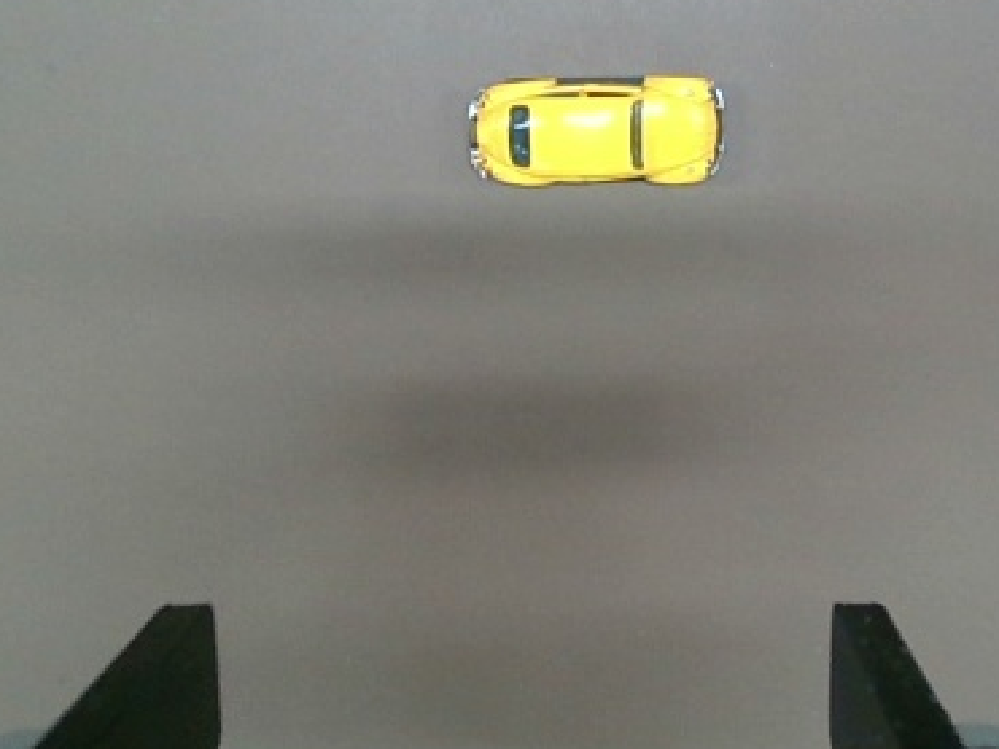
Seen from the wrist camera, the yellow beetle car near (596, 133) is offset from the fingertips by 1.1 cm to the right.
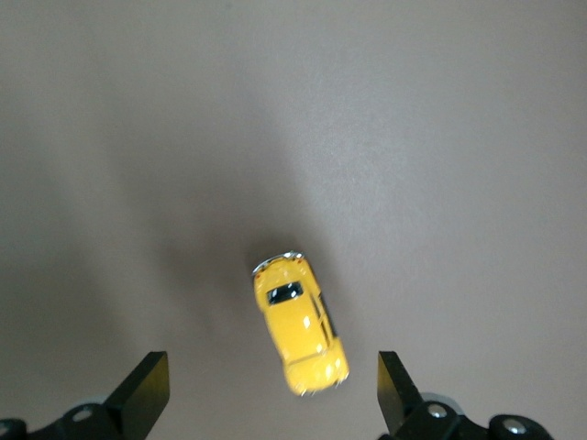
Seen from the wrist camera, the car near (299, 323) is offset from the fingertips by 1.2 cm to the right.
